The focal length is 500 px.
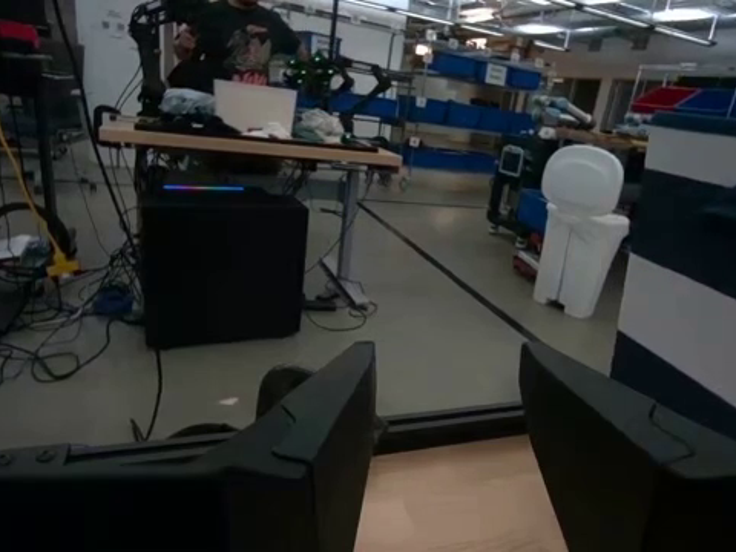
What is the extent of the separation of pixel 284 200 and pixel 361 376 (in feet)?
6.648

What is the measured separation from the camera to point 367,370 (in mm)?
91

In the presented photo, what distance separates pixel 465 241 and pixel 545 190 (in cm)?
136.5

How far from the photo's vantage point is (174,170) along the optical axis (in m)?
2.082

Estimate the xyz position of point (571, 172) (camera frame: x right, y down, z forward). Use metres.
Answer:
(1.032, -0.526, 2.448)

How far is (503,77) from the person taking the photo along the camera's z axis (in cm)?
503.8

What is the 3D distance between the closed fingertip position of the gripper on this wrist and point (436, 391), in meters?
1.826

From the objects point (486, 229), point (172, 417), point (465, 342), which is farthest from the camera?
point (486, 229)

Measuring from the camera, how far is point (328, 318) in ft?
7.775

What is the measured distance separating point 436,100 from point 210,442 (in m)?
5.301

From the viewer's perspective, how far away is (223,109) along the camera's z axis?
2.147 meters

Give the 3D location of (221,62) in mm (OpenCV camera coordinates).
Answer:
(-636, -934, 2224)

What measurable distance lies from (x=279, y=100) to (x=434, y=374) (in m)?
1.352

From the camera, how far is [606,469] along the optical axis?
6.9 cm

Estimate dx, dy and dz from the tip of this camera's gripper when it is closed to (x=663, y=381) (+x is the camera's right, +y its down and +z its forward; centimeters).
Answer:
(19.5, 5.6, 23.3)

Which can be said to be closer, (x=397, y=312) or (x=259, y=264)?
(x=259, y=264)

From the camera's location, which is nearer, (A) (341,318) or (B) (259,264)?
(B) (259,264)

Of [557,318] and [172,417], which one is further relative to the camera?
[557,318]

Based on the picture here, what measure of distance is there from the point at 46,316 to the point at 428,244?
241.8 cm

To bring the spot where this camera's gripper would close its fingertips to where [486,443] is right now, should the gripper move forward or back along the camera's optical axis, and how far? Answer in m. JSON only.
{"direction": "forward", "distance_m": 0.273}

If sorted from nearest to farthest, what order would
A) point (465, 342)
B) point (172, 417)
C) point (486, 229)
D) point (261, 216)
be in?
1. point (172, 417)
2. point (261, 216)
3. point (465, 342)
4. point (486, 229)

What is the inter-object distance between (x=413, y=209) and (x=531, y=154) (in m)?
1.435

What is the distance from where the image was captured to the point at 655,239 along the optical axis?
338 millimetres

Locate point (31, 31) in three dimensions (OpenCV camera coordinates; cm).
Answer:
(-131.7, -96.1, 205.3)

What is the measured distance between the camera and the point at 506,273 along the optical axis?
10.796 ft

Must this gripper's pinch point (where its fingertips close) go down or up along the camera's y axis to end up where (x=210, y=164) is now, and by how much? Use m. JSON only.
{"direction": "up", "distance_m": 0.492}

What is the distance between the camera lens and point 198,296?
6.260 feet
